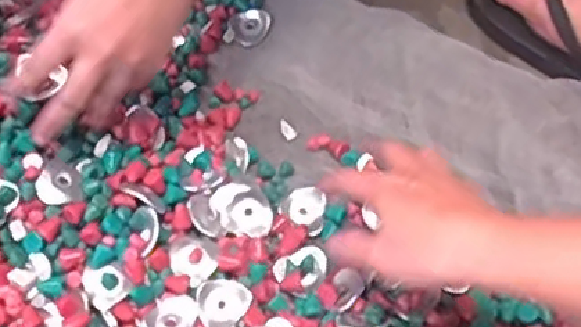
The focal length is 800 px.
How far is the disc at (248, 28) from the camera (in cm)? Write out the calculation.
Opposite edges: (229, 24), (271, 24)
Real span ≈ 3.6 cm
Apparent span = 271 − 229 = 42 px
Depth = focal length × real span ÷ apparent span = 800 × 3.6 ÷ 42 = 68.6 cm
